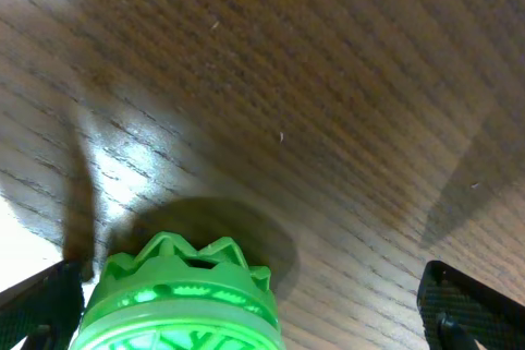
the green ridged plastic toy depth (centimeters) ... 7
